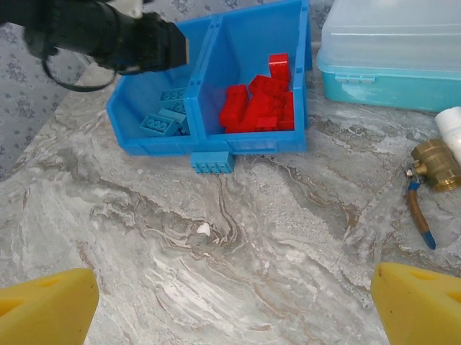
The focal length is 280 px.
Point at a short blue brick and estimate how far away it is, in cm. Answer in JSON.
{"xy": [205, 162], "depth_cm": 43.0}
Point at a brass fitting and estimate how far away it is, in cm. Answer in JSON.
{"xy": [436, 163], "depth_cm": 32.3}
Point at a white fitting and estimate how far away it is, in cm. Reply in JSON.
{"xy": [449, 118], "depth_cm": 34.2}
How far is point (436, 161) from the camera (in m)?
0.324
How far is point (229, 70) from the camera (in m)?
0.499
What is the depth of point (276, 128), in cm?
42.3
